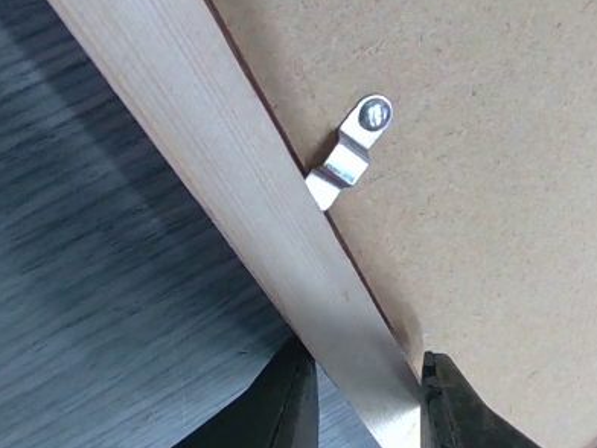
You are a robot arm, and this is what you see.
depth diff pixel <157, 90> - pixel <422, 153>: -31 millimetres
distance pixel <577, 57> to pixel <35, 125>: 98 millimetres
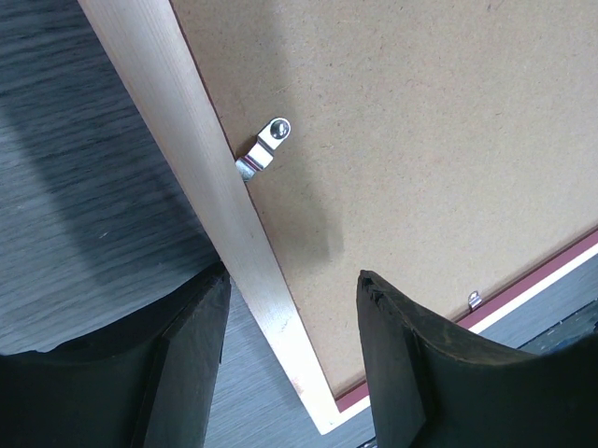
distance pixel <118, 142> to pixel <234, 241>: 47 millimetres
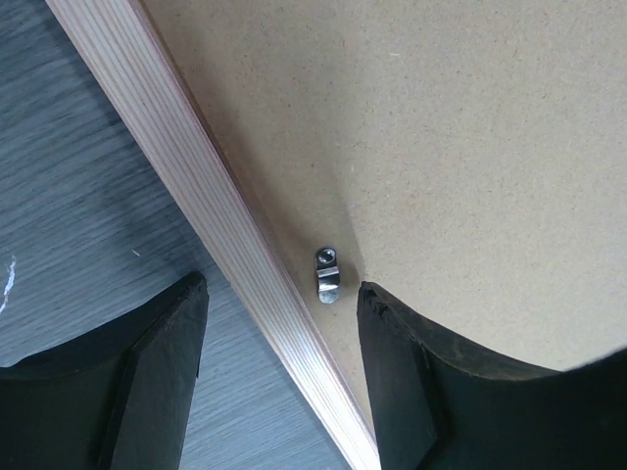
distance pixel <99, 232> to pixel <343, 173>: 82 millimetres
